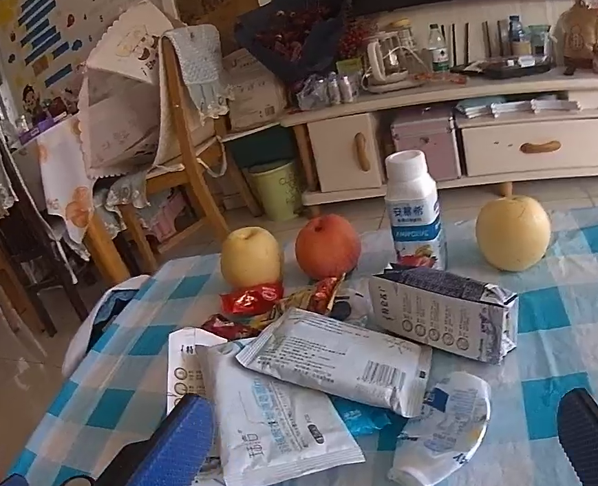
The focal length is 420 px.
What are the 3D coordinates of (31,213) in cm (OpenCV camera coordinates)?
(-99.2, -12.7, 132.5)

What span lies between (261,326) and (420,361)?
168mm

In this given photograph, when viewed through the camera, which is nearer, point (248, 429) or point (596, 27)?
point (248, 429)

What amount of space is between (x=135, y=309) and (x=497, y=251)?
1.624 feet

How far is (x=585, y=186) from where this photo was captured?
4.396ft

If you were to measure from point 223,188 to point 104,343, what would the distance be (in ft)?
5.238

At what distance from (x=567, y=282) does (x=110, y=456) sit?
49.0 cm

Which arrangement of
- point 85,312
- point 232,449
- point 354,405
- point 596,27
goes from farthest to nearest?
point 85,312 → point 596,27 → point 354,405 → point 232,449

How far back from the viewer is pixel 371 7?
57.61 inches

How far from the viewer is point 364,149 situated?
1.505 metres

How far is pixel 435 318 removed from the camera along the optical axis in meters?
0.333

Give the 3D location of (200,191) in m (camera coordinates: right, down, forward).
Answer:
(-0.376, -0.194, 1.571)

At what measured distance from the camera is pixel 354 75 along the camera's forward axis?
1.450 metres

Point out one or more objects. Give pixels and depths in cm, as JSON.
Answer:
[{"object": "red apple", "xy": [327, 247], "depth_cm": 47.3}, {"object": "upright yogurt bottle", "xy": [415, 218], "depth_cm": 40.4}, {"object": "flattened milk carton", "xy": [446, 314], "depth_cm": 32.4}, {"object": "crumpled small bottle", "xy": [446, 431], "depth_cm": 25.2}, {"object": "TV cabinet", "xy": [525, 132], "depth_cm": 126.6}]

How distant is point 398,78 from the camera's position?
1.409 m

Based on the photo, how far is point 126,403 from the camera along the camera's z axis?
418 mm

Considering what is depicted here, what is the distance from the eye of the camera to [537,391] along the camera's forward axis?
26.9 centimetres

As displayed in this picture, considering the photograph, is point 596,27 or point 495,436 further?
point 596,27
